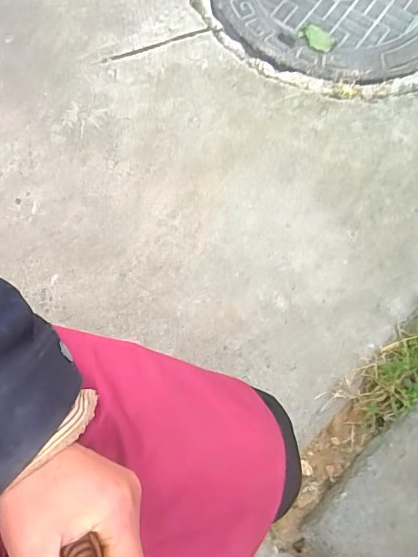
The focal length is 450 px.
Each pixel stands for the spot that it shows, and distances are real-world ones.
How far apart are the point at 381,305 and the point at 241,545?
21.33 inches

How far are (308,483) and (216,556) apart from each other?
1.169ft

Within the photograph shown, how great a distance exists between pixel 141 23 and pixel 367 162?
1.880ft

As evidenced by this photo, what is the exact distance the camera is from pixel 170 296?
2.669 feet

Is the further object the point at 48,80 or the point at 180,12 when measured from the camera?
the point at 180,12

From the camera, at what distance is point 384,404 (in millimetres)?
797

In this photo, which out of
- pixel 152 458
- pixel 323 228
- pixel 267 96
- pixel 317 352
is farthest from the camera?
pixel 267 96

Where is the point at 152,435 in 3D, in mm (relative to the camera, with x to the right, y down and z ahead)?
(-52, 142, 391)

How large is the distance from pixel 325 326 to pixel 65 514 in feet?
2.16

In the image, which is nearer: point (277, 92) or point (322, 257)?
point (322, 257)

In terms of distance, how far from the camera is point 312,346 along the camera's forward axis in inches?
31.92

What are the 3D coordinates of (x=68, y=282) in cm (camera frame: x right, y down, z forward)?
(-25.8, 1.0, 79.7)

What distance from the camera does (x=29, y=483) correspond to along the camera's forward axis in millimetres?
244

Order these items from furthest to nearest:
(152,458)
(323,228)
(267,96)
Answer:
(267,96) → (323,228) → (152,458)

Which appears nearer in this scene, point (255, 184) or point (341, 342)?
point (341, 342)

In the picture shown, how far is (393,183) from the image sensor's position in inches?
38.69

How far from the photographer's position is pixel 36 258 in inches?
31.59

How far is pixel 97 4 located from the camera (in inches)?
41.20

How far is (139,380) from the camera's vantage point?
417 mm

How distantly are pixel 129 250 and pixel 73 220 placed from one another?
12.4cm

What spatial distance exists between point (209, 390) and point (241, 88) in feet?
2.48

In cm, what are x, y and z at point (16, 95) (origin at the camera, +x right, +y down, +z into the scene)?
(-40.2, -37.6, 92.8)

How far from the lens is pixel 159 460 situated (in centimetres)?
38.5
